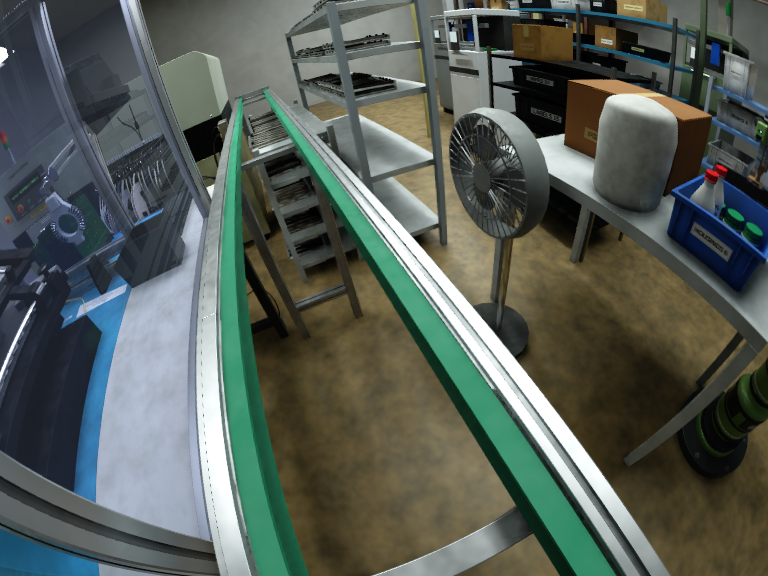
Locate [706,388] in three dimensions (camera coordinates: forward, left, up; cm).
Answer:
(52.6, -81.1, -25.3)

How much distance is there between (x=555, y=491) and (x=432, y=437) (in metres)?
1.038

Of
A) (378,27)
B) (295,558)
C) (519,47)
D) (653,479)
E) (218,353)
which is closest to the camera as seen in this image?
(295,558)

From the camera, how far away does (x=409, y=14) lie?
17.518 ft

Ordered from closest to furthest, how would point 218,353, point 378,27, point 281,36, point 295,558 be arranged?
point 295,558 < point 218,353 < point 281,36 < point 378,27

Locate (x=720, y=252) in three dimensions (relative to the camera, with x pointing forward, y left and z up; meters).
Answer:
(0.461, -0.743, 0.078)

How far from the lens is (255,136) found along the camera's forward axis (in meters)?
1.587

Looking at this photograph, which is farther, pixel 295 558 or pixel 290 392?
pixel 290 392

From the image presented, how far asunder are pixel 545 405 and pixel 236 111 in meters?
2.218

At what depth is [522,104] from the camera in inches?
65.26

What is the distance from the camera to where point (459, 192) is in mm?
1059

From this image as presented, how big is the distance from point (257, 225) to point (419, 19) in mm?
1108

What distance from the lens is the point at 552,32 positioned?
1.213 meters

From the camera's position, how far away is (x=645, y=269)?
1.539 m

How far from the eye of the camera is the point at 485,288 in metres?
1.653

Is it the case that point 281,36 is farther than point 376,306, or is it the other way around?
point 281,36

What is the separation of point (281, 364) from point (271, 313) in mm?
248

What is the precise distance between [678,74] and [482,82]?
12.709ft

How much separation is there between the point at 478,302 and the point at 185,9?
6904 mm

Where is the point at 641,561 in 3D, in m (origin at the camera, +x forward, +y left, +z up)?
(0.133, -0.194, -0.206)

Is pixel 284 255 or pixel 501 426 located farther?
pixel 284 255

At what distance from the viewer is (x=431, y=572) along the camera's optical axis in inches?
8.03

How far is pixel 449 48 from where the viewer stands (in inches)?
95.20
